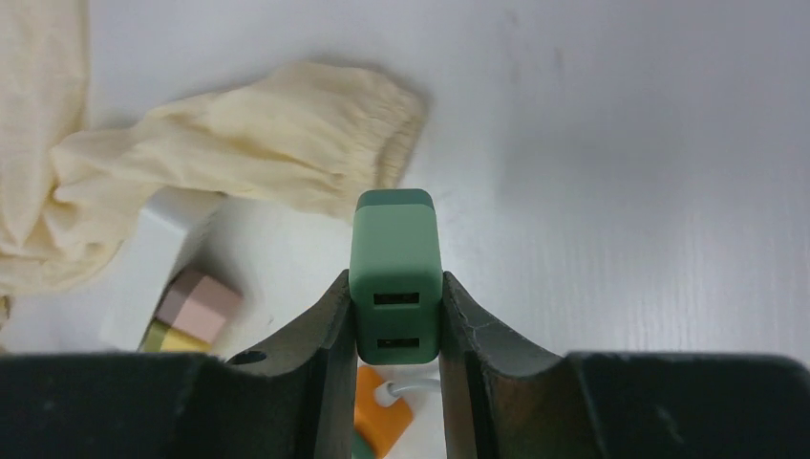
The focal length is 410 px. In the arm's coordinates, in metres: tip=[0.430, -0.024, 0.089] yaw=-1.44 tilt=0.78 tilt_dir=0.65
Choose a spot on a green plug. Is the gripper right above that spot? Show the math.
Green plug: pixel (394, 265)
Spot straight below the gripper: (465, 231)
Offset right in the image ≈ 0.014 m, after correcting for the viewing angle (in raw pixels, the point is left of the landing spot)
Offset up in the image ≈ 0.016 m, after correcting for the viewing angle (in raw pixels, the point is below the landing spot)
Image right, in the arm's axes = (cos(yaw), sin(yaw)) = (cos(-1.44), sin(-1.44)) = (0.130, -0.991)
Image up, in the arm's axes = (-sin(yaw), cos(yaw)) = (0.991, 0.130)
Move = offset right × image right + offset up × image up = 0.014 × (0.130, -0.991) + 0.016 × (0.991, 0.130) = (0.018, -0.012) m
Goal = tip + move = (0.430, -0.024) + (0.018, -0.012) = (0.448, -0.036) m
Length of the move = √(0.018² + (-0.012)²) = 0.022 m
Lined up (within 0.02 m)? 0.022 ≥ 0.02, so no
